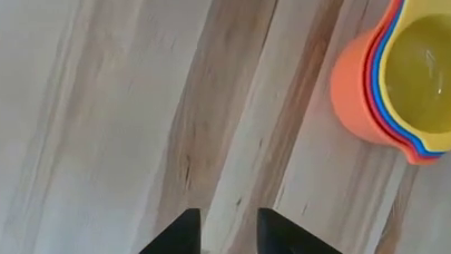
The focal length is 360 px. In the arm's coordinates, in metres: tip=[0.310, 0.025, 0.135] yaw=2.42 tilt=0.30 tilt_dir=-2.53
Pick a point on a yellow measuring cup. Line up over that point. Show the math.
Yellow measuring cup: at (443, 72)
Spot straight below the gripper: (199, 179)
Offset right in the picture ≈ 0.154 m
Offset up in the picture ≈ 0.070 m
Picture right, in the arm's axes = (cos(yaw), sin(yaw)) = (cos(2.42), sin(2.42)) = (-0.751, 0.661)
Picture up, in the arm's axes = (-sin(yaw), cos(yaw)) = (-0.661, -0.751)
Move = offset right × picture right + offset up × picture up = 0.154 × (-0.751, 0.661) + 0.070 × (-0.661, -0.751) = (-0.162, 0.049) m
New position = tip + move = (0.310, 0.025) + (-0.162, 0.049) = (0.148, 0.074) m
Distance to move = √((-0.162)² + 0.049²) = 0.169 m
Lined up before moving (within 0.02 m)? 0.169 ≥ 0.02, so no
